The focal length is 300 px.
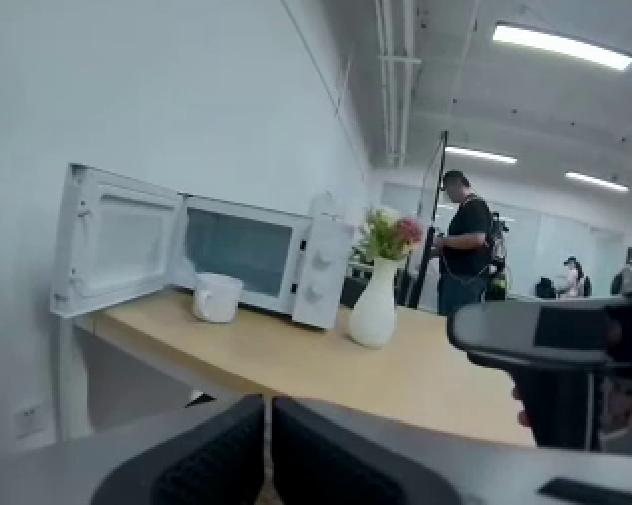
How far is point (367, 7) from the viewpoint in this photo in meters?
2.56

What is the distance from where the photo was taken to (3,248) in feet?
1.43

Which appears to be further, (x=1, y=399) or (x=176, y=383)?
(x=176, y=383)

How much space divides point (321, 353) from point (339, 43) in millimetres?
2772

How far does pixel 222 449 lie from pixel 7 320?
757mm

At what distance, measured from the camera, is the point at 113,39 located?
1.859 feet

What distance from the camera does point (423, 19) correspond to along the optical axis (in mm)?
3000

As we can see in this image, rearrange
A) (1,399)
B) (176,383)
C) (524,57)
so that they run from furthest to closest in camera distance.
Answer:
(524,57), (176,383), (1,399)

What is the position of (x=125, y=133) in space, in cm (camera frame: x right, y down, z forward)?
(-51.1, -33.0, 69.5)

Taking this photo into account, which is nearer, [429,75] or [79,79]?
[79,79]

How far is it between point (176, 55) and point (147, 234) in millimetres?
619

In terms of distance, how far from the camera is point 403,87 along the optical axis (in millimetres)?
3243

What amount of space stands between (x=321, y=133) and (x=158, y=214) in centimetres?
204.8

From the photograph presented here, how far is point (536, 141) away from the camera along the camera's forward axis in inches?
196.45

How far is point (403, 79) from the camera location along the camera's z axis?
3083 millimetres

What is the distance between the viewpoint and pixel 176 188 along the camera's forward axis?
954 millimetres

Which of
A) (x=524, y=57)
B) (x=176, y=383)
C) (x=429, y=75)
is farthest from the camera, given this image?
(x=429, y=75)

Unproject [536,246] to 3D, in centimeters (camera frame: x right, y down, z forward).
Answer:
(429.9, -10.3, 541.9)

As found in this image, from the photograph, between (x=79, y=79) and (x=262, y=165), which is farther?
(x=262, y=165)

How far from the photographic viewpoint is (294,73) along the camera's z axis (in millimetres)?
1702

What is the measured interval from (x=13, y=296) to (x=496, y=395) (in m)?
1.03

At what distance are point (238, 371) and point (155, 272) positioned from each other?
383mm

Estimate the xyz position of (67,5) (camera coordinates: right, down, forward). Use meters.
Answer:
(-0.527, -0.560, 0.418)
